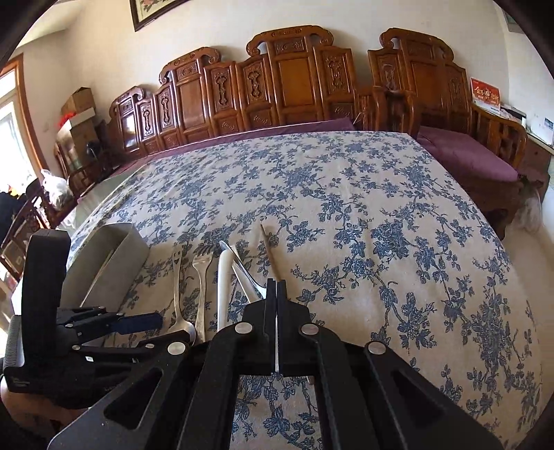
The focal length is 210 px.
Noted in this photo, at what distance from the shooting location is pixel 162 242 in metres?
0.31

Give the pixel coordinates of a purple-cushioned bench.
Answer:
(464, 159)

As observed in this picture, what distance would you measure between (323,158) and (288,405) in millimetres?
438

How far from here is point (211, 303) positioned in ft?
0.70

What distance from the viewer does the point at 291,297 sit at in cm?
20.5

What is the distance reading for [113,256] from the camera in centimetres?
22.2

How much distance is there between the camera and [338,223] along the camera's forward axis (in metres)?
0.27

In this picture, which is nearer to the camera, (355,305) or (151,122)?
(355,305)

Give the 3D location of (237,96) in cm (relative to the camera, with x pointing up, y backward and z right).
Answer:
(85.4, -111.5, -24.1)

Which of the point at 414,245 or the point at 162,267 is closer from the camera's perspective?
the point at 414,245

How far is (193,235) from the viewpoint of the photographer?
0.31m

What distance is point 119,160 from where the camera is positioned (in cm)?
153.0

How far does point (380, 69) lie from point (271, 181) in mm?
1142

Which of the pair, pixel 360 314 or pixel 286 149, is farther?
pixel 286 149

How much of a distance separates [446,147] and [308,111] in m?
0.78

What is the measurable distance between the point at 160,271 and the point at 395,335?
292 millimetres

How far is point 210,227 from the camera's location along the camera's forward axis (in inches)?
12.36

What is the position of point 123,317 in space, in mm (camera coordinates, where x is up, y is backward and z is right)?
(-83, -158, -150)
